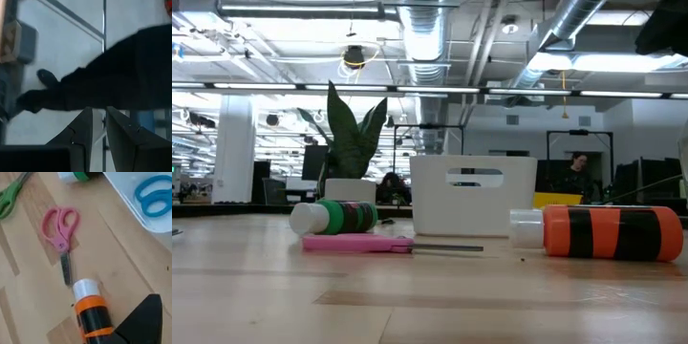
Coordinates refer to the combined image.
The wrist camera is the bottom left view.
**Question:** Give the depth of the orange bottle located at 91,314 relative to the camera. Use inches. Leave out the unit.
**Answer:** 12.3

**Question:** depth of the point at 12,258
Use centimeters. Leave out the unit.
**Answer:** 45.0

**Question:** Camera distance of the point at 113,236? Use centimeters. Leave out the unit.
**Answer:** 37.6

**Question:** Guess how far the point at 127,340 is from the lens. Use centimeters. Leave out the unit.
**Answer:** 7.0

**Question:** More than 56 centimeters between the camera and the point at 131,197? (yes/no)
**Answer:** no

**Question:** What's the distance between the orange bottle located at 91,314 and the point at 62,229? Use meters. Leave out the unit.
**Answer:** 0.147

